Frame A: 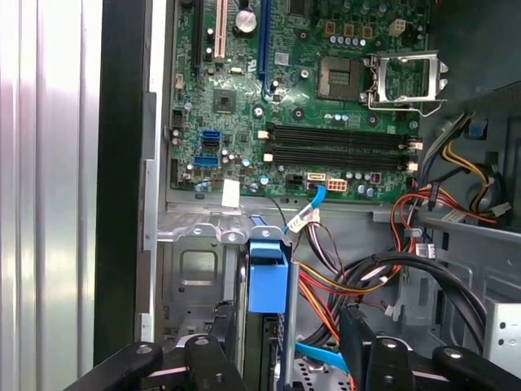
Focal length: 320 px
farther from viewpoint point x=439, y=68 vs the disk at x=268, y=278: point x=439, y=68
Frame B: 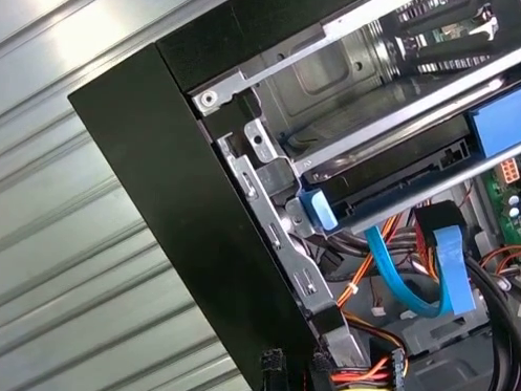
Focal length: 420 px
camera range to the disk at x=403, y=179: 17 centimeters
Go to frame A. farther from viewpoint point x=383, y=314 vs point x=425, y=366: point x=383, y=314
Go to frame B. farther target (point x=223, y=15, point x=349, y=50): point x=349, y=50
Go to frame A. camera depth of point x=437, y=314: 34 centimeters
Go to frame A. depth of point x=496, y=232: 22 centimeters
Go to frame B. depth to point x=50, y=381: 36 centimeters
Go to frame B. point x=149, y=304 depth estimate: 35 centimeters
